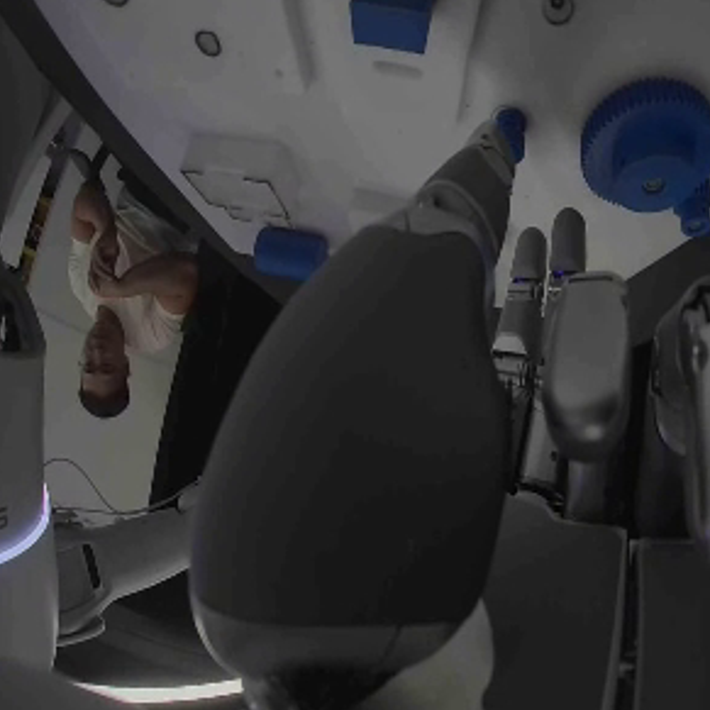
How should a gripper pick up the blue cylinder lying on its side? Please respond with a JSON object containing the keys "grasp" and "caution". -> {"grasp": "Close the fingers gently on opposite sides of its curved surface.", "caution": "Avoid pushing it sideways, as it may roll."}
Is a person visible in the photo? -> Yes, a person is visible on the left side of the photo.
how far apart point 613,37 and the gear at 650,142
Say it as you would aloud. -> three centimetres
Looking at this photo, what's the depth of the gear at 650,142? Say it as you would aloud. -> seven centimetres
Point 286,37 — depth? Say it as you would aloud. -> ten centimetres
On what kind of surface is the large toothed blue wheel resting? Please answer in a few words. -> On a white surface.
